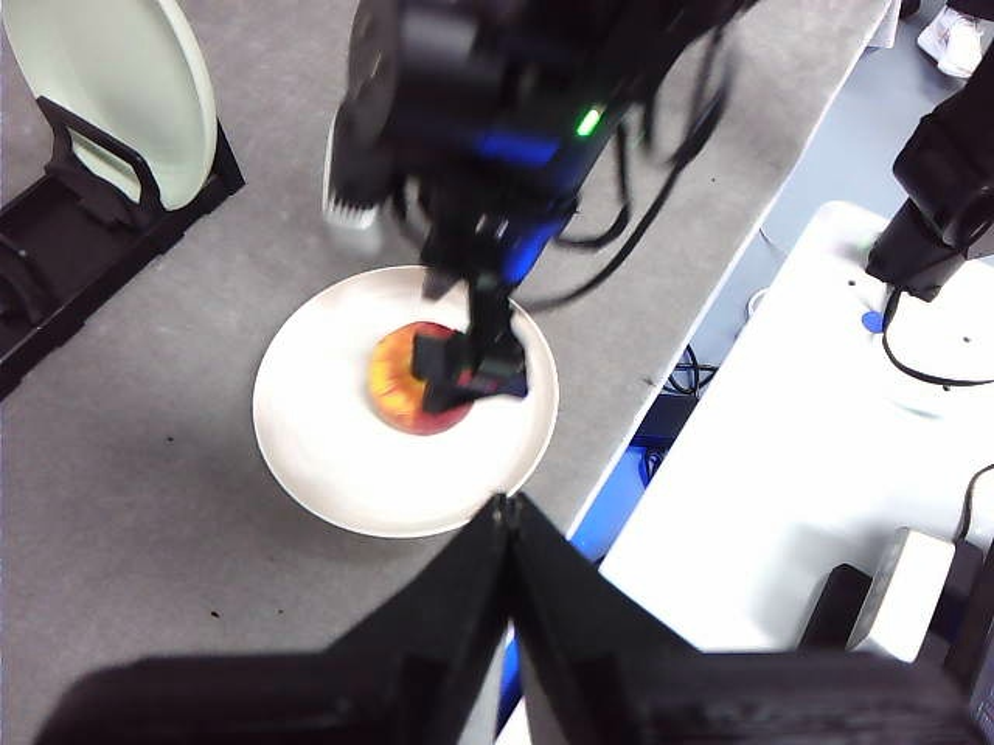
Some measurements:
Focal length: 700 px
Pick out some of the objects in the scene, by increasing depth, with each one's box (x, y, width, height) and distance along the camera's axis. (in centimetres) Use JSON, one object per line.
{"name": "white power adapter", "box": [846, 528, 109, 135], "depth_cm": 33.6}
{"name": "red apple", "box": [368, 321, 104, 115], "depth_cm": 45.7}
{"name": "white plate", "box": [253, 267, 306, 270], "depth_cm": 46.6}
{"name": "white plate", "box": [2, 0, 215, 210], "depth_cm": 48.8}

